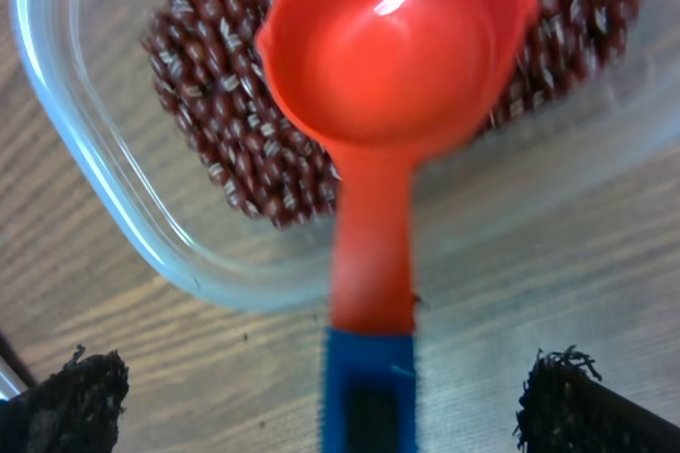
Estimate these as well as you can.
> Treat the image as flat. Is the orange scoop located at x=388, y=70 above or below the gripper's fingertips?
above
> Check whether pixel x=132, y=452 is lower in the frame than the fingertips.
yes
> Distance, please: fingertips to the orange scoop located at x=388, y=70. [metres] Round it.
0.09
